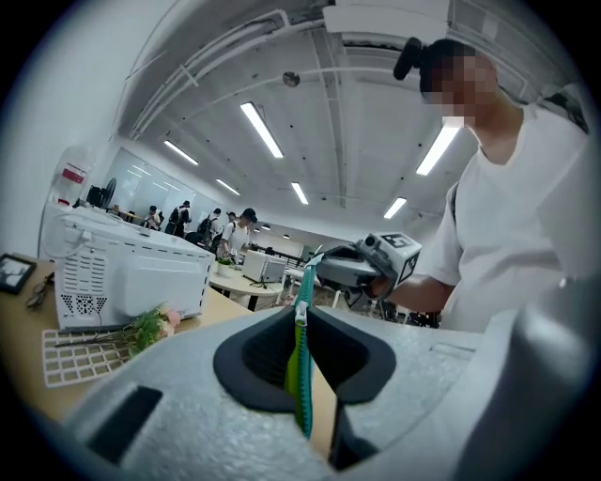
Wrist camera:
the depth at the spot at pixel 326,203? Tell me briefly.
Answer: Looks like 559 centimetres.
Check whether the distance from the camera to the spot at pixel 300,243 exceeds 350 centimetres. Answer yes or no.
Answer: yes
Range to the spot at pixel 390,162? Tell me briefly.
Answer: Somewhere near 264 centimetres.
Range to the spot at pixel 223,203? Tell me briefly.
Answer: 564 centimetres from the camera.
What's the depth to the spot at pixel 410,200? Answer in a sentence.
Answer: Its depth is about 355 centimetres.
